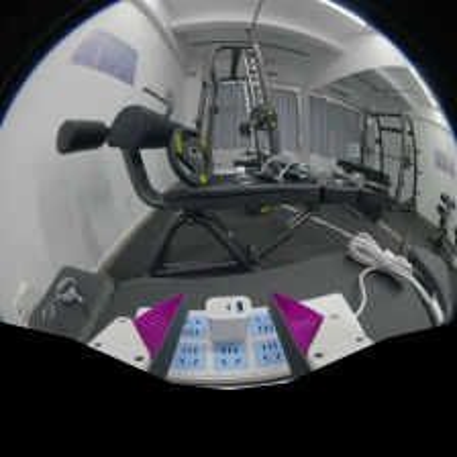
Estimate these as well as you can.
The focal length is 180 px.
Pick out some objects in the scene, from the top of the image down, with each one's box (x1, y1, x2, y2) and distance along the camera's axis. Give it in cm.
1. gray curtain: [212, 84, 300, 153], 351.0 cm
2. gray curtain: [310, 94, 361, 159], 368.3 cm
3. black weight plate: [249, 104, 277, 131], 162.3 cm
4. black weight bench: [57, 106, 386, 275], 62.9 cm
5. black weight plate: [239, 122, 251, 137], 292.9 cm
6. black weight plate: [167, 126, 212, 188], 63.5 cm
7. dumbbell: [284, 163, 333, 186], 77.3 cm
8. dumbbell: [333, 165, 365, 190], 82.3 cm
9. white power strip: [167, 294, 371, 386], 14.9 cm
10. white USB charger: [206, 296, 251, 343], 15.0 cm

